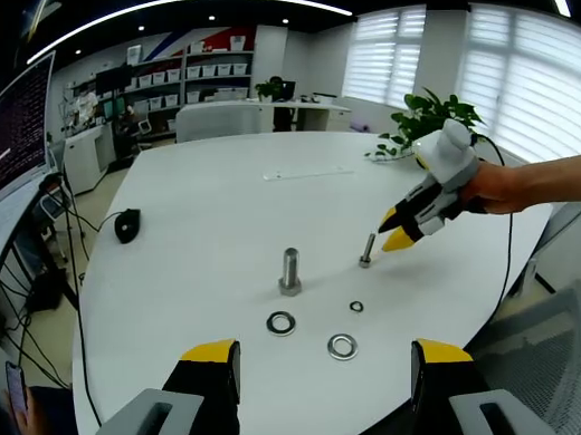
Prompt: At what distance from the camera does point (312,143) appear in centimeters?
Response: 104.8 cm

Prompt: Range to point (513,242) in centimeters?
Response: 45.4 cm

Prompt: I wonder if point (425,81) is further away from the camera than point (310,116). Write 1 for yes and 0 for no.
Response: 0

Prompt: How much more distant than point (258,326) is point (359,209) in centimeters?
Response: 26.6 cm

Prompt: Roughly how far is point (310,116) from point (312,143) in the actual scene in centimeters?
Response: 252.1 cm

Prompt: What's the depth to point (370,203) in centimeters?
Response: 56.5 cm

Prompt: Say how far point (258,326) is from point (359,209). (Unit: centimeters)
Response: 36.8 cm

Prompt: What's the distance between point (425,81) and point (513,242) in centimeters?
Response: 287.1 cm

